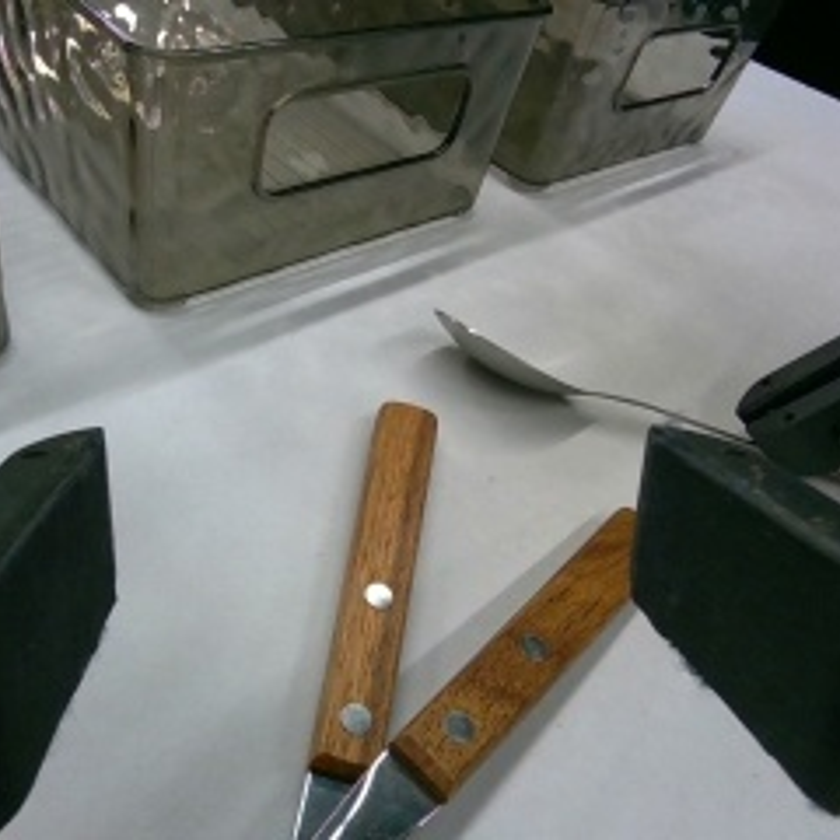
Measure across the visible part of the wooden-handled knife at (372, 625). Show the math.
True size ≈ 1.4 cm
Edges: (336, 618), (401, 631)
Apparent size = sqrt((401 - 336)^2 + (631 - 618)^2) = 66 px
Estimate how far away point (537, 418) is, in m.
0.224
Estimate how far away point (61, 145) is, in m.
0.227
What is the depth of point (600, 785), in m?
0.152
